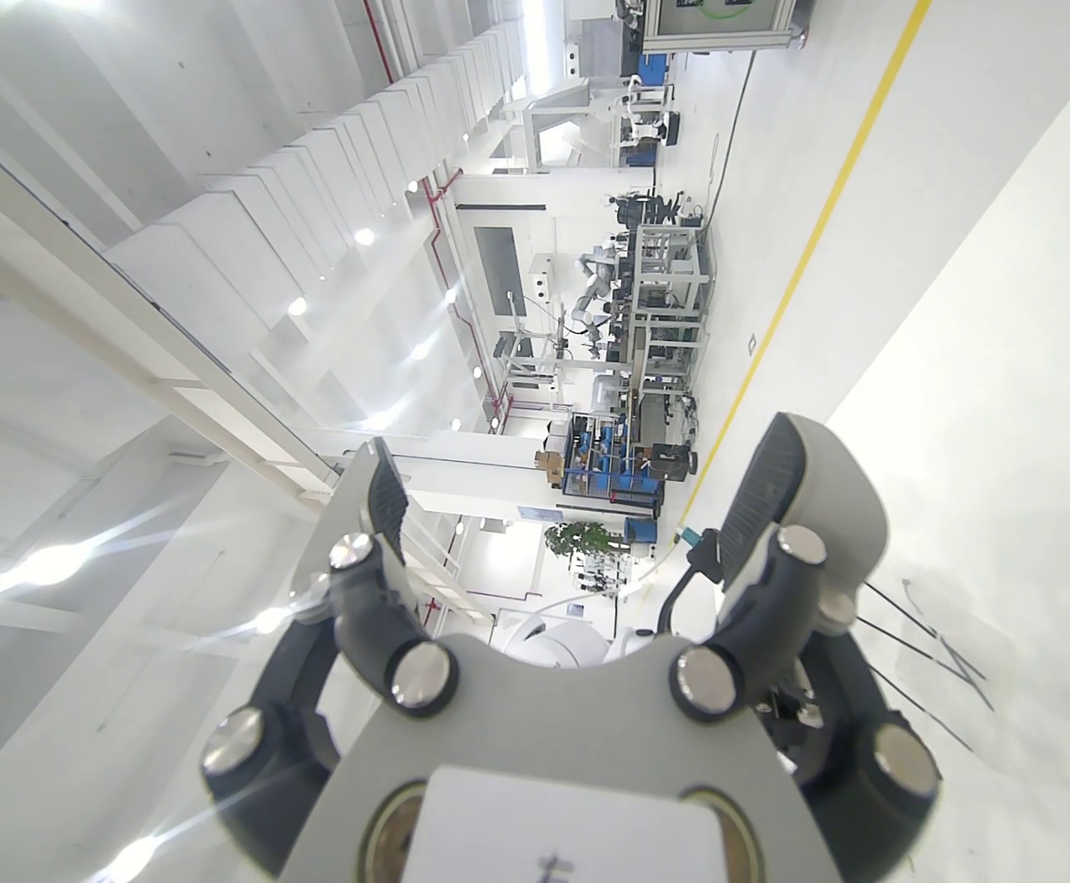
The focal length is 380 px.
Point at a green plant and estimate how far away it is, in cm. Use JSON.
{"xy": [585, 538], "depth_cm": 597.0}
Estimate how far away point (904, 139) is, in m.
1.351
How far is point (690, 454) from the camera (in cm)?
418.3
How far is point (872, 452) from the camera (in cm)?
37.7
